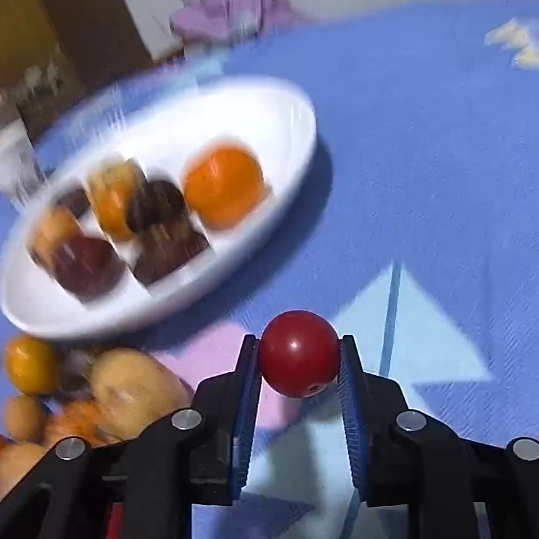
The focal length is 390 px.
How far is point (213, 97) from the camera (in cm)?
31.8
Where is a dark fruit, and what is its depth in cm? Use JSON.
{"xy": [89, 267], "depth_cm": 19.3}
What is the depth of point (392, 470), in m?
0.066
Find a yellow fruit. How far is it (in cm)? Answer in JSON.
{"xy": [30, 361], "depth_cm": 16.6}
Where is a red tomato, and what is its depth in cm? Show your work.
Pixel: (299, 347)
Endpoints: (299, 310), (299, 397)
Apparent size = 397 - 310 = 87 px
Real size ~ 2.7 cm
Distance = focal length * real size / apparent size = 390 * 2.7 / 87 = 12.1 cm
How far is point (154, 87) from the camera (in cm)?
50.2
